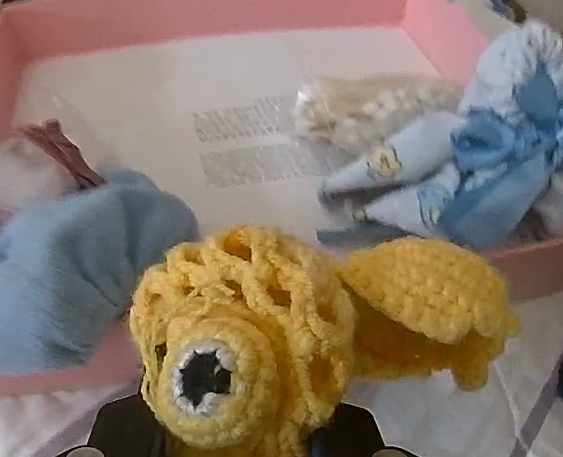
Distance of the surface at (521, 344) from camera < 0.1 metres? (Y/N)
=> N
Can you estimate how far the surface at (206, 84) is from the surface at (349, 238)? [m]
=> 0.155 metres
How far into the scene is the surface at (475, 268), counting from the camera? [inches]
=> 4.1 inches
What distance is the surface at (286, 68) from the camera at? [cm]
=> 35.1 centimetres
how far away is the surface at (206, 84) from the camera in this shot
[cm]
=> 33.3 centimetres
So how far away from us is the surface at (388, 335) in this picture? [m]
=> 0.109 metres
